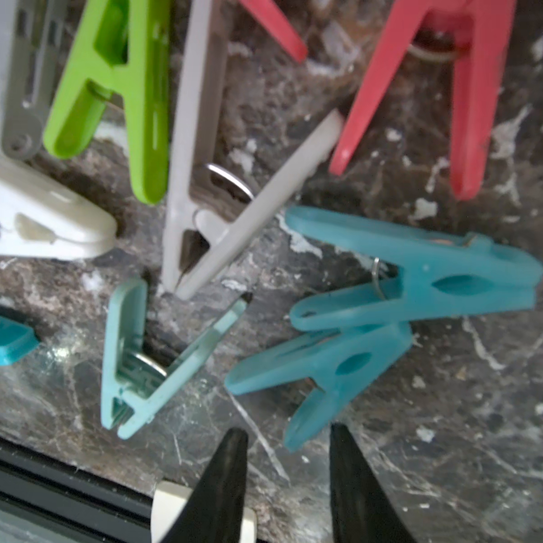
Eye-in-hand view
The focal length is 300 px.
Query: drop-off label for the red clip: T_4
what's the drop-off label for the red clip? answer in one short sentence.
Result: the drop-off label for the red clip is T_4.
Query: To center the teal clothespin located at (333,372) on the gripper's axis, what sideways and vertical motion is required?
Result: 1.2 cm to the right; 2.8 cm up.
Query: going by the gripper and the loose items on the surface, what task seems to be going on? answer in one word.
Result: picking
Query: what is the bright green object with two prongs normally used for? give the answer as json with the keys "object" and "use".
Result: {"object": "clothespin", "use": "holding laundry on a line while it dries"}
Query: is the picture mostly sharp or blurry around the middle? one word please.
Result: sharp
